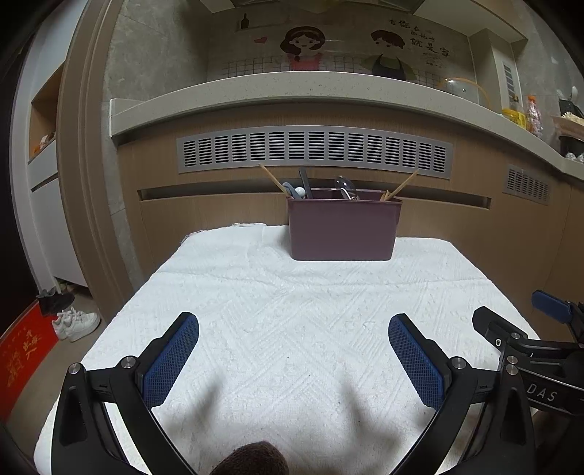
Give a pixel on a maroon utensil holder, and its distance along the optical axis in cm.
(343, 228), 34.1 cm

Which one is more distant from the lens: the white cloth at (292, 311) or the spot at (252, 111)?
The spot at (252, 111)

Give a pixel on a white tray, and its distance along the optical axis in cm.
No white tray in this image

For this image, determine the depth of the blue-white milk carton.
Can't see any blue-white milk carton

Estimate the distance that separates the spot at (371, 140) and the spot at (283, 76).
20.1 cm

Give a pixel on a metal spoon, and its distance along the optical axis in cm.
(346, 188), 36.5 cm

